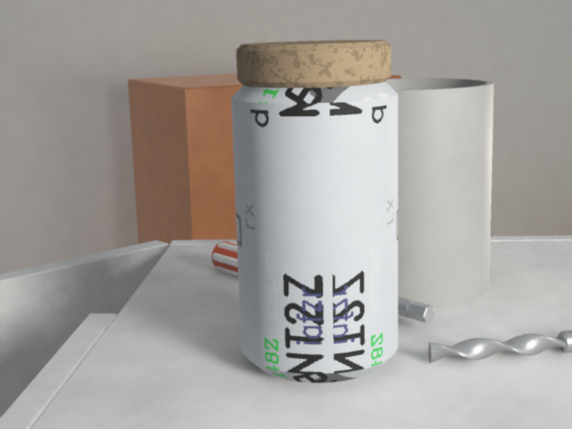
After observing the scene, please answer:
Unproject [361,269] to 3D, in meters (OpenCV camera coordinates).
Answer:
(0.028, 0.020, 0.320)

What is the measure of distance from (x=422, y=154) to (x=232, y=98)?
0.11 meters

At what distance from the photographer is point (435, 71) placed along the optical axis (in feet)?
10.77

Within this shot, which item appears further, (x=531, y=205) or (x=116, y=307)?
(x=531, y=205)

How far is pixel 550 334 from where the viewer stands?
37.6 centimetres

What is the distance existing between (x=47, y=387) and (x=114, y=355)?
0.120ft

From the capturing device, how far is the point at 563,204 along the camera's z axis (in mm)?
3524

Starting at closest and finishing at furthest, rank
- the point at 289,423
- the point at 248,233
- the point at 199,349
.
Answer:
the point at 289,423, the point at 248,233, the point at 199,349

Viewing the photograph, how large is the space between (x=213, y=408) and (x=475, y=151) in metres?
0.18

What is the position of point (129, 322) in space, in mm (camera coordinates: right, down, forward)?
(-72, 50, 405)

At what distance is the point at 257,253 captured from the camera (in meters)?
0.33

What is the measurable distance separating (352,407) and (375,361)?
2.7 centimetres

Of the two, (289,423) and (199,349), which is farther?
(199,349)

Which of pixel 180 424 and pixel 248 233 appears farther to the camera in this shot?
pixel 248 233

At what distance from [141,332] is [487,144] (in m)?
0.18

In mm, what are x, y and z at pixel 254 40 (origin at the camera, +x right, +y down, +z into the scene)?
(-113, -616, 3100)

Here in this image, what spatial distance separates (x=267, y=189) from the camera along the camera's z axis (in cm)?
31.5

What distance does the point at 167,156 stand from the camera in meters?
2.27

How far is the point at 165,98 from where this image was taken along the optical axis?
2.23m

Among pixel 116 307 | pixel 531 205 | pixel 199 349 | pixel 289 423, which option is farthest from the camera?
pixel 531 205

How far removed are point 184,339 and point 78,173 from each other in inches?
108.67

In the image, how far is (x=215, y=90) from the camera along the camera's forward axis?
212.6cm

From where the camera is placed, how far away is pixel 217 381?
0.34m
